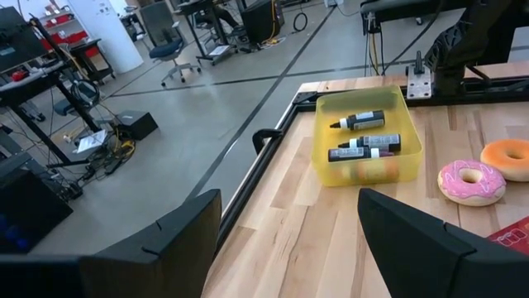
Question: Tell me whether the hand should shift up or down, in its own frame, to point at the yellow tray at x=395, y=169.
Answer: down

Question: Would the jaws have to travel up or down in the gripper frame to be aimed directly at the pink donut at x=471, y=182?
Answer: down

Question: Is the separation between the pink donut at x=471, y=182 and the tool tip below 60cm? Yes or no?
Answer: yes

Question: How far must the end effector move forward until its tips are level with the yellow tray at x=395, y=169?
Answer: around 0.32m

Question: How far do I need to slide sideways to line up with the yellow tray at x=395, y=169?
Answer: 0.21m to the right

